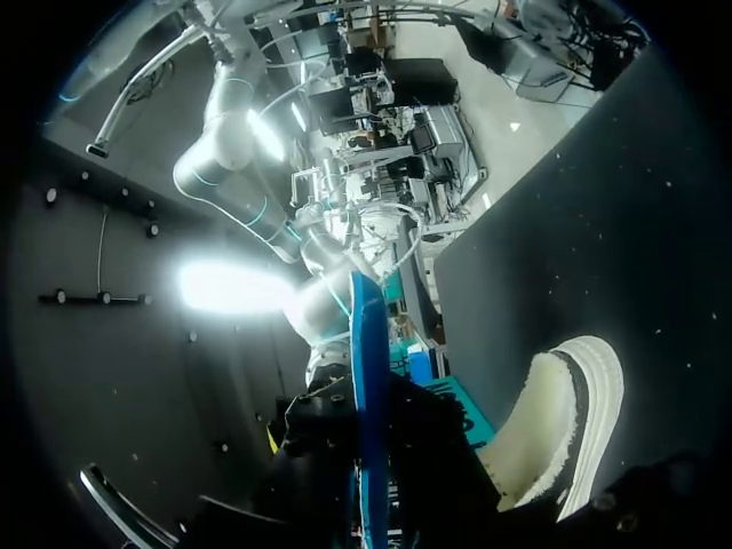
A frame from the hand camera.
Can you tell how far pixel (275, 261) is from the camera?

Approx. 3.96 meters

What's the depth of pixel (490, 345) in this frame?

Approx. 0.36 meters

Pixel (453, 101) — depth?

Approx. 1.52 meters

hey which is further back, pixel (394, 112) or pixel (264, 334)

Pixel (264, 334)

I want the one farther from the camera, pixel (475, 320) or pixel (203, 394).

Pixel (203, 394)

